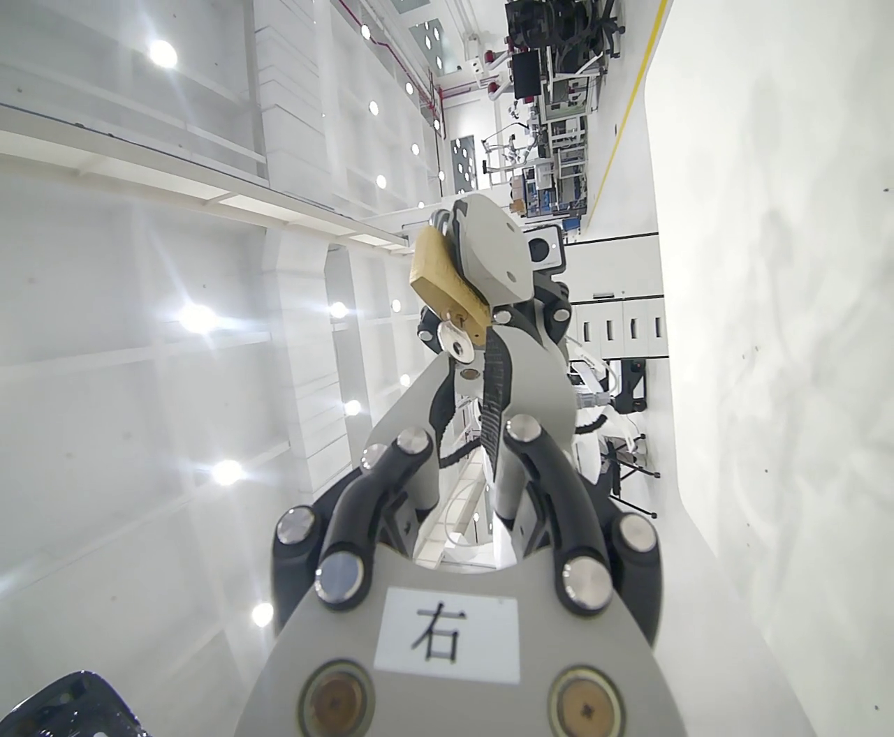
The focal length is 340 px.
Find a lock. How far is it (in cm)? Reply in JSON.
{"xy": [442, 280], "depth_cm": 12.5}
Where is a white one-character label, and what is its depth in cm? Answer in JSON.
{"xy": [448, 635], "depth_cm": 4.9}
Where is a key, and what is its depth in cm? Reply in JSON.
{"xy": [457, 345], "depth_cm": 13.6}
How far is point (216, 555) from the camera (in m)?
2.82
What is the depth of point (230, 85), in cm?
296.4
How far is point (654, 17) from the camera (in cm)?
202.5
